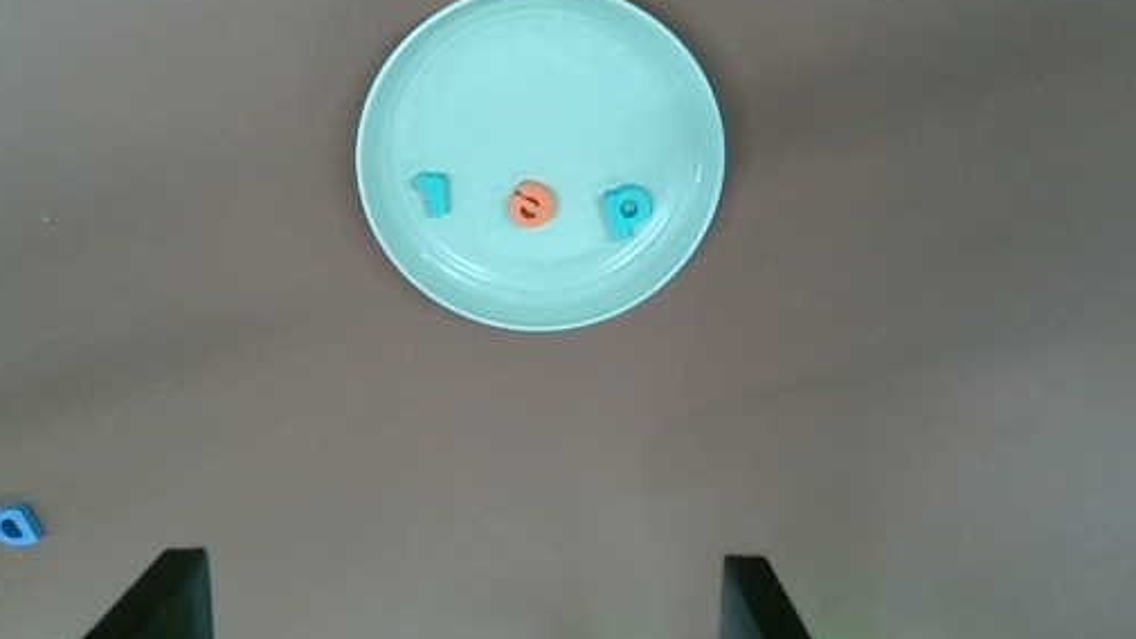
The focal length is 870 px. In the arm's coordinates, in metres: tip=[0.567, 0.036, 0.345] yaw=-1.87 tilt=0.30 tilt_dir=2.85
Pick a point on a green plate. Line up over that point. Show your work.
Green plate: at (527, 73)
Where the gripper would land: (503, 115)
Error right in the image ≈ 0.014 m
Error up in the image ≈ 0.024 m
Image right, in the arm's axes = (cos(yaw), sin(yaw)) = (cos(-1.87), sin(-1.87)) = (-0.295, -0.956)
Image up, in the arm's axes = (-sin(yaw), cos(yaw)) = (0.956, -0.295)
Move = error right × image right + error up × image up = 0.014 × (-0.295, -0.956) + 0.024 × (0.956, -0.295) = (0.019, -0.020) m
New position = tip + move = (0.567, 0.036) + (0.019, -0.020) = (0.586, 0.016) m
Length of the move = √(0.019² + (-0.020)²) = 0.028 m
Lined up to begin with (within 0.02 m)? 0.028 ≥ 0.02, so no
